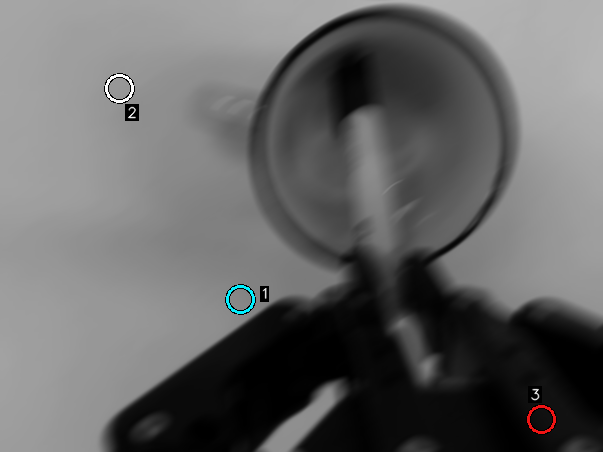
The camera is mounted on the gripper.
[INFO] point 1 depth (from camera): 0.278 meters
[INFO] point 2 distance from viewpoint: 0.241 meters
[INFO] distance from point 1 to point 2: 0.135 meters
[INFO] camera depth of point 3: 0.075 meters
